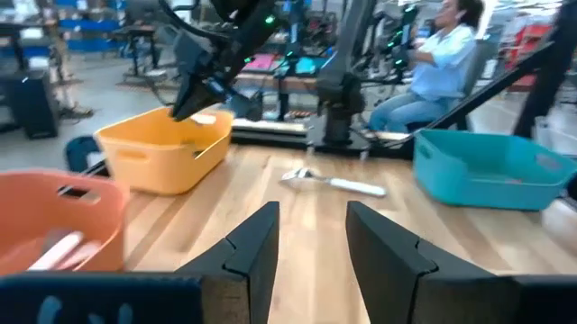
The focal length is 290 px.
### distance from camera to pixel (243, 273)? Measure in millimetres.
57 millimetres

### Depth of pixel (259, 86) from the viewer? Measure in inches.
63.2 inches

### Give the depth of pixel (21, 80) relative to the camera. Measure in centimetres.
253.1 centimetres

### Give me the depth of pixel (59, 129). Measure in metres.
2.890 metres

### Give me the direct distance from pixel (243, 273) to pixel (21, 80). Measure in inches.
137.6 inches

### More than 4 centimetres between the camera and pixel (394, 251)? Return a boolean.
true

